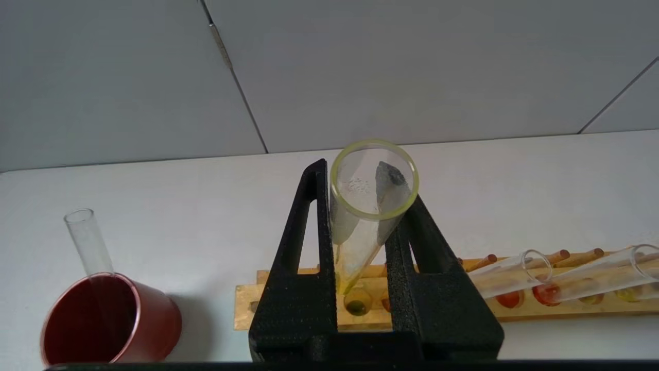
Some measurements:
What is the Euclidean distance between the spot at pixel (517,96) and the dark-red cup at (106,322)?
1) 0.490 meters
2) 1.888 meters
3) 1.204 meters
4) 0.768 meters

1)

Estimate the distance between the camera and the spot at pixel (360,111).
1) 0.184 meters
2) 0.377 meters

2)

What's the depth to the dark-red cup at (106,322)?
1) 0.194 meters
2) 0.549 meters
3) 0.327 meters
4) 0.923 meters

3)

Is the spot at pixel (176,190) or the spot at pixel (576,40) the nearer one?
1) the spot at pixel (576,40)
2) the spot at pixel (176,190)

1)

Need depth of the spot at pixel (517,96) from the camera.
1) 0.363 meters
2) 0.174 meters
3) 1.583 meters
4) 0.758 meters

1)

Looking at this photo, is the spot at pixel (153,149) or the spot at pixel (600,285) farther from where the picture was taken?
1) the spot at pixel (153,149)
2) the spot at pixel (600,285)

1)

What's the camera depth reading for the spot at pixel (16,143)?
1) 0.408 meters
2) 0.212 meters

1)

